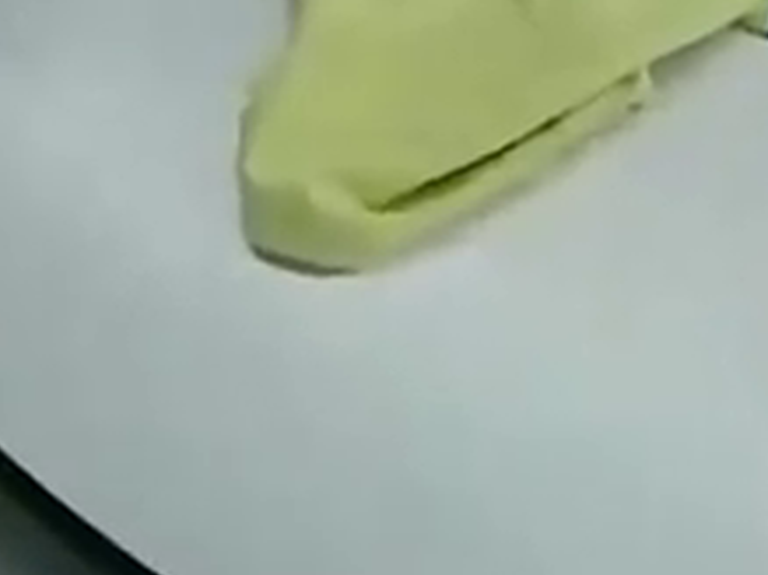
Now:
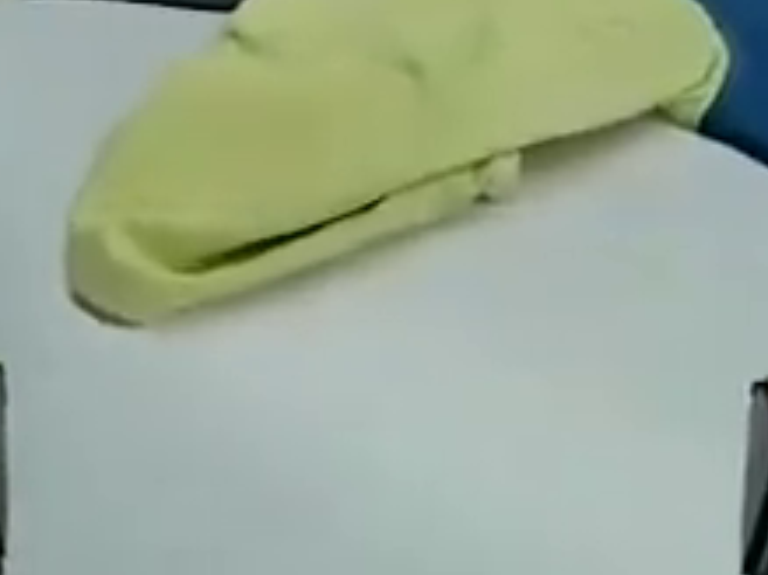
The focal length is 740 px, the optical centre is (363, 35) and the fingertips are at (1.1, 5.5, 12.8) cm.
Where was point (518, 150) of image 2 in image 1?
[648, 66]
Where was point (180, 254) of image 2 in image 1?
[379, 193]
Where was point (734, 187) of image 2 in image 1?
out of view
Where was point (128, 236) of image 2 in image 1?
[330, 180]
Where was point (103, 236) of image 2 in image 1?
[302, 183]
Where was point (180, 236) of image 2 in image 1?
[384, 177]
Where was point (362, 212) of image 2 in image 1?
[541, 134]
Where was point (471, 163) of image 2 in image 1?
[619, 80]
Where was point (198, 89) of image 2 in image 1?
[328, 19]
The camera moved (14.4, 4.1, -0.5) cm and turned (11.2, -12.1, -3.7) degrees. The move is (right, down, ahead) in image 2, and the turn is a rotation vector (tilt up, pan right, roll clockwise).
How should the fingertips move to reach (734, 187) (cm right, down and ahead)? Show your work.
Same point in image 1: out of view, so can't triangulate
Depth ≈ 26.9 cm
Right of the camera ≈ 15.0 cm
Down from the camera ≈ 6.2 cm
Offset = (right, down, depth) - fingertips = (15.0, 6.2, 26.9) - (1.1, 5.5, 12.8) = (13.9, 0.7, 14.1) cm
Between the fingers? no
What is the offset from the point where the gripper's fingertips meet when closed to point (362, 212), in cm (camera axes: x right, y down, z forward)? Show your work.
Same point in image 1: (541, 134)
Lens distortion: small
With the camera's turn undone = (541, 134) rotated by (-11.2, 12.1, 3.7) degrees = (720, 321)
Shift in x = 720 - 362 = 358 px
Pixels from centre = 720 - 363 = 357 px
Depth = (focal length * move right - pixels from centre * move ahead) / shift = (740 * 14.4 - 357 * (-0.5)) / 358 = (10656 - (-178.5)) / 358 = 10834.5 / 358 = 30.3 cm
Right of the camera = (x - centre x) * depth / focal length = (362 - 363) * 30.3 / 740 = 0.0 cm
Down from the camera = (y - centre y) * depth / focal length = (212 - 35) * 30.3 / 740 = 7.2 cm
Offset = (right, down, depth) - fingertips = (0.0, 7.2, 30.3) - (1.1, 5.5, 12.8) = (-1.1, 1.7, 17.5) cm
Between the fingers? no
